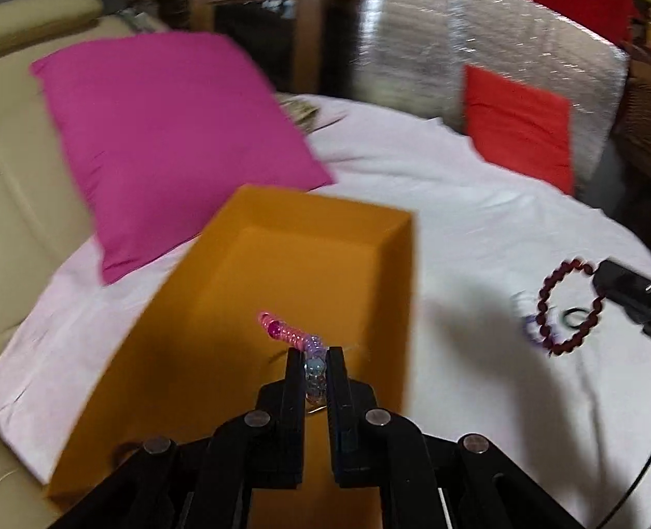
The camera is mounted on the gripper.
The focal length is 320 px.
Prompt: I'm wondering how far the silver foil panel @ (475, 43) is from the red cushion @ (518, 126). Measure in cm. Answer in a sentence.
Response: In the real scene, the red cushion @ (518, 126) and the silver foil panel @ (475, 43) are separated by 31.6 cm, point to point.

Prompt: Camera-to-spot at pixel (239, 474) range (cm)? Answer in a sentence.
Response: In this image, the depth of the spot at pixel (239, 474) is roughly 5.4 cm.

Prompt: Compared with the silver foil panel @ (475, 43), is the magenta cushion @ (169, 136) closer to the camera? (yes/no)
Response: Yes

